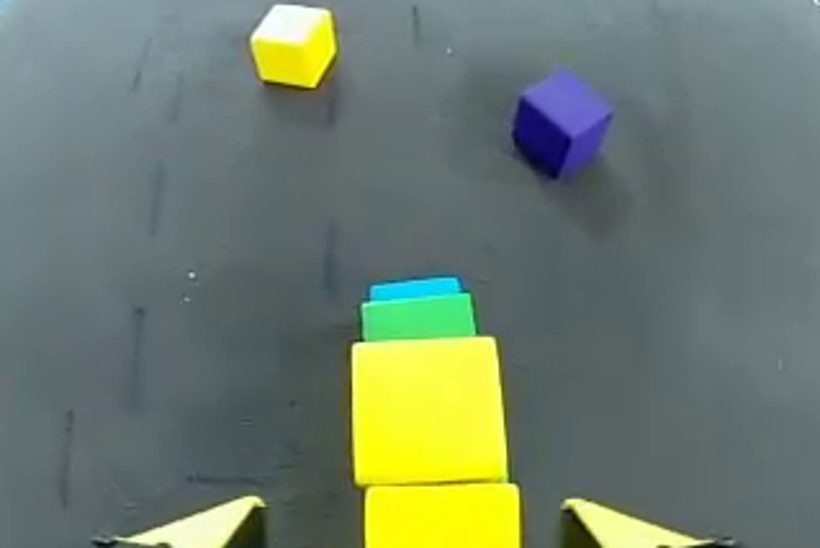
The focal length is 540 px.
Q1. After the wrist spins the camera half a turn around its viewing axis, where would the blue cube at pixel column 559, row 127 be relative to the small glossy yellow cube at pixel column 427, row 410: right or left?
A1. left

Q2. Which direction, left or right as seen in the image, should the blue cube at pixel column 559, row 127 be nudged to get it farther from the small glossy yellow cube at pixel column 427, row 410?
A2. right

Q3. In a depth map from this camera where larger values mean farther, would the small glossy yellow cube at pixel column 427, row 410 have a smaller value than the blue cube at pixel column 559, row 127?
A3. yes

